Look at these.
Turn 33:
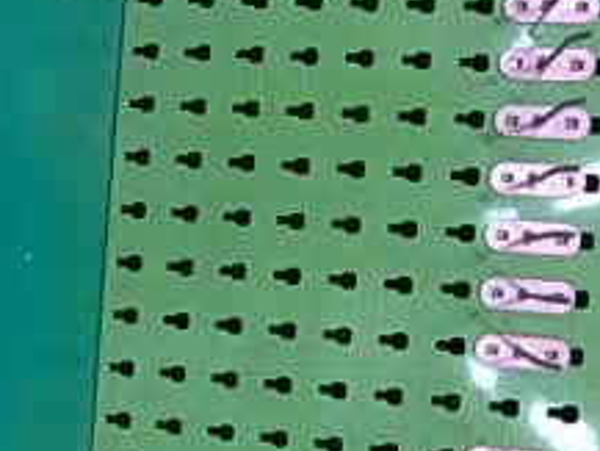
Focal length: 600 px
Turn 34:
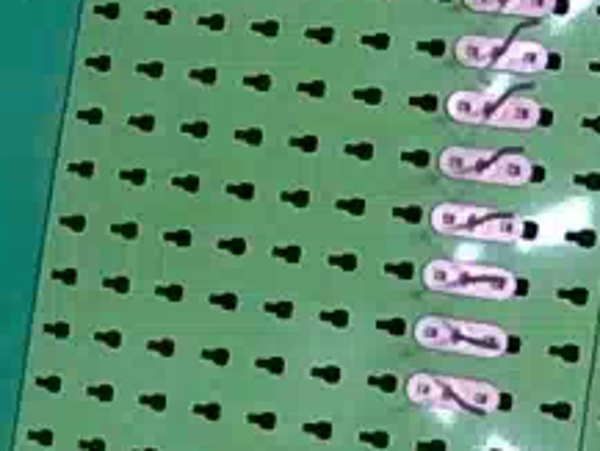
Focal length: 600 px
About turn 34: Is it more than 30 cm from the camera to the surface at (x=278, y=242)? yes
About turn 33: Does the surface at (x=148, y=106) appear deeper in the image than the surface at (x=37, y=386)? yes
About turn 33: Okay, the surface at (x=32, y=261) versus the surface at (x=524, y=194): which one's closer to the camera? The surface at (x=32, y=261) is nearer the lens.
